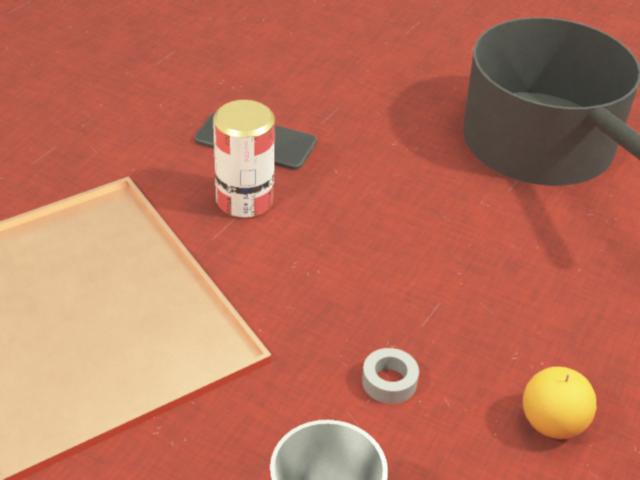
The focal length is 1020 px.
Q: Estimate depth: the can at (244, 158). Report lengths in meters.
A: 1.1 m
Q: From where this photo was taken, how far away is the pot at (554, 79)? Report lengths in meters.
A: 1.3 m
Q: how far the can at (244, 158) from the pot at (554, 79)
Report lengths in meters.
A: 0.5 m
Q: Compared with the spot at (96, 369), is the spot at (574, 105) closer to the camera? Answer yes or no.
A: no
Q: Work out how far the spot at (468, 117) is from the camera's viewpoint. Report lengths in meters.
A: 1.3 m
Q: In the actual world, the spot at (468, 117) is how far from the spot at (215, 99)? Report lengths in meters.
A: 0.3 m
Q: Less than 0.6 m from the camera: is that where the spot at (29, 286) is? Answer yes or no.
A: no
